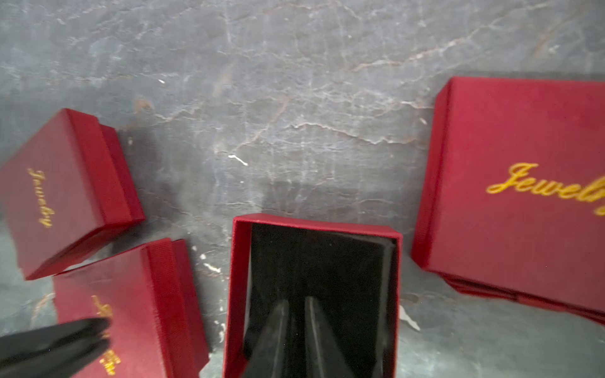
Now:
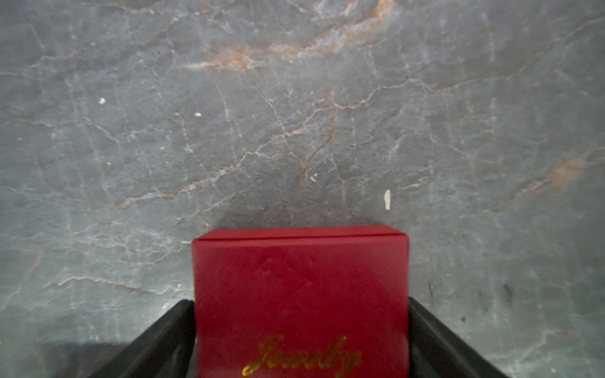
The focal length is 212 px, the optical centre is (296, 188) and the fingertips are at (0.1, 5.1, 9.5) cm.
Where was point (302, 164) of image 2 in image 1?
[541, 36]
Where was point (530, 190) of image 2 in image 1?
out of view
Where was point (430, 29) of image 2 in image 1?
out of view
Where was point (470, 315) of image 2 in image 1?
out of view
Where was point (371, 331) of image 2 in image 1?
out of view
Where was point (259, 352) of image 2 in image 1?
[509, 175]
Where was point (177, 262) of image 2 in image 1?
[394, 119]
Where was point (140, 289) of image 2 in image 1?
[358, 137]
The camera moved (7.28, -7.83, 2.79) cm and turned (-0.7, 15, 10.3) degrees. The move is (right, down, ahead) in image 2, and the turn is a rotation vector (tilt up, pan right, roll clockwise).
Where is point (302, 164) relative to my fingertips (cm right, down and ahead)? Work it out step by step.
Same point in image 1: (541, 36)
Lens distortion: small
Without the rotation = (541, 36) rotated by (0.7, -15, -10.3) degrees = (418, 34)
Parallax in y = 34 − 164 = -130 px
Pixels from centre = 34 − 188 = -154 px
Depth = (focal length × move down − pixels from centre × move ahead) ÷ parallax = (212 × (-7.83) − (-154) × 2.79) ÷ (-130) = (-1659.96 − (-429.66)) ÷ (-130) = -1230.3 ÷ (-130) = 9.5 cm
Right of the camera = (x − centre x) × depth ÷ focal length = (302 − 296) × 9.5 ÷ 212 = 0.3 cm
Down from the camera = (y − centre y) × depth ÷ focal length = (164 − 188) × 9.5 ÷ 212 = -1.1 cm
Offset = (right, down, depth) − fingertips = (0.3, -1.1, 9.5) − (0.1, 5.1, 9.5) = (0.2, -6.2, 0.0) cm
If I closed now, would that point be between the fingertips? no
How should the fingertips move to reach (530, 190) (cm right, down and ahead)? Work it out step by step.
Same point in image 1: out of view, so can't triangulate
Estimated depth ≈ 10.0 cm
Right of the camera = (x − centre x) × depth ÷ focal length = (530 − 296) × 10.0 ÷ 212 = 11.0 cm
Down from the camera = (y − centre y) × depth ÷ focal length = (190 − 188) × 10.0 ÷ 212 = 0.1 cm
Offset = (right, down, depth) − fingertips = (11.0, 0.1, 10.0) − (0.1, 5.1, 9.5) = (10.9, -5.0, 0.5) cm
If I closed now, would that point be between the fingertips? no
